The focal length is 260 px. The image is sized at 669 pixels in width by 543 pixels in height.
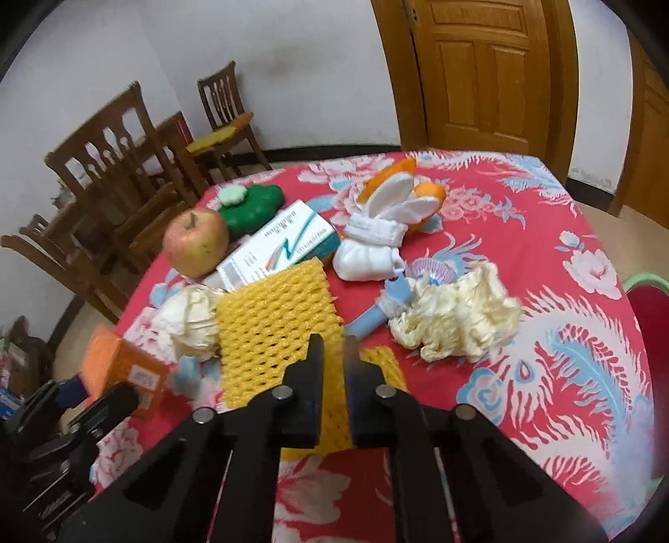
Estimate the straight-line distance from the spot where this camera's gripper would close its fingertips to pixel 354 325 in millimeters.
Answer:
34

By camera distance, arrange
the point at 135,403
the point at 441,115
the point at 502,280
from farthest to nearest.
the point at 441,115, the point at 502,280, the point at 135,403

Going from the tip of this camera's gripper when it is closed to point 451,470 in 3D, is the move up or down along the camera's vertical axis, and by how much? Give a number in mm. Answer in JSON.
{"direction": "down", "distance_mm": 21}

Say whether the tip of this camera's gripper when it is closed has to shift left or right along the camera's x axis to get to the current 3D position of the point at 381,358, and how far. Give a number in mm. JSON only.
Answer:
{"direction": "right", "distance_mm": 27}

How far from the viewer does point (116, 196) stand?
675 millimetres

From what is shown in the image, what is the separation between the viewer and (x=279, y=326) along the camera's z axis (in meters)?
0.136

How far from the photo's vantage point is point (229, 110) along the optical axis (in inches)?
57.32

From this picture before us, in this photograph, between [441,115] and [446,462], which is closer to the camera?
[446,462]

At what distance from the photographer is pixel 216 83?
1316 mm

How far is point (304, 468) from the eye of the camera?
0.119 metres

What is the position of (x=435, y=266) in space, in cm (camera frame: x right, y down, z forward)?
(8.1, -0.7, 19.0)

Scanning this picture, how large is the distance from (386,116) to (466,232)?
4.396ft

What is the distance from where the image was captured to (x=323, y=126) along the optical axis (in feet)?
4.801

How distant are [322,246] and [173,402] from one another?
0.181m

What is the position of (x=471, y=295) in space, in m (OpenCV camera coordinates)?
(0.069, 0.010, 0.113)

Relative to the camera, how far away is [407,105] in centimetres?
115.0

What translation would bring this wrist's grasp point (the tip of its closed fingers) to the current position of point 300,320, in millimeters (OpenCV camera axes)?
(-18, -12, 8)

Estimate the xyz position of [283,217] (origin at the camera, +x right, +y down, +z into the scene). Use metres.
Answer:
(-0.038, -0.046, 0.199)

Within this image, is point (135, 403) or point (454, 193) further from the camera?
point (454, 193)

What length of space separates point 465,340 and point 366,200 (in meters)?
0.129

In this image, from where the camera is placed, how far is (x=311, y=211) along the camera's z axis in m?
0.193

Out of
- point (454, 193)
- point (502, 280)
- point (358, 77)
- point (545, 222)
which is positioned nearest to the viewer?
point (502, 280)

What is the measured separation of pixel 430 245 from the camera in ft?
0.676

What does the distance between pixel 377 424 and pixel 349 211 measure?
0.228 m

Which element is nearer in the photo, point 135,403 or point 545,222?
point 135,403

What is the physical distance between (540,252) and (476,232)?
6.4 cm

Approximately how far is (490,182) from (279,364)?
11.42 inches
